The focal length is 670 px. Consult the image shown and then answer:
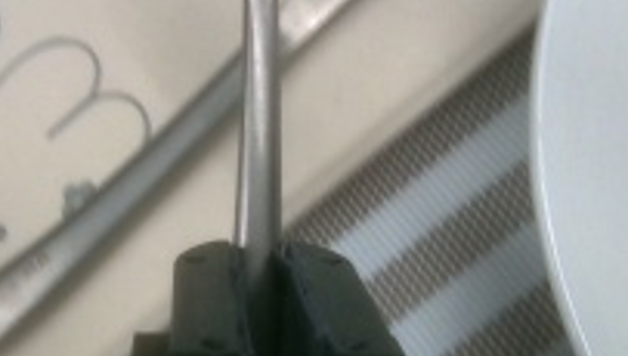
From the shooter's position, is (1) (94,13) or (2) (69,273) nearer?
(2) (69,273)

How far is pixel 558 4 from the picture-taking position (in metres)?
0.13

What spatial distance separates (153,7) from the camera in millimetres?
178

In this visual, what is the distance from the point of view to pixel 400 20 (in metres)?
0.17

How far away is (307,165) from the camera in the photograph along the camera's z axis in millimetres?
161

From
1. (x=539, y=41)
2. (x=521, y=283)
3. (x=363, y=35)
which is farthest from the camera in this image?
(x=363, y=35)

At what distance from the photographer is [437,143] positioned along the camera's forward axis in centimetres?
15.7

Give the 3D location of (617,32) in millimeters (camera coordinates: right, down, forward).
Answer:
(50, -24, 127)

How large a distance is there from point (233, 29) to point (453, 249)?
0.250ft

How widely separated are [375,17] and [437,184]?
4.4 cm

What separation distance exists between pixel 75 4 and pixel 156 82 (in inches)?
1.35

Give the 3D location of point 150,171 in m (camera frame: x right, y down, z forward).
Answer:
(-0.040, -0.002, 0.162)

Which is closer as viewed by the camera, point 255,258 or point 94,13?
point 255,258

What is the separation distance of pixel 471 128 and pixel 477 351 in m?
0.05

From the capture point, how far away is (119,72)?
0.568 feet

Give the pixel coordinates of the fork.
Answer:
(255, 66)

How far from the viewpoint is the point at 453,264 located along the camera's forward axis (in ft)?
0.49

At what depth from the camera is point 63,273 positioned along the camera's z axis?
0.16 metres

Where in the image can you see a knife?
(162, 171)
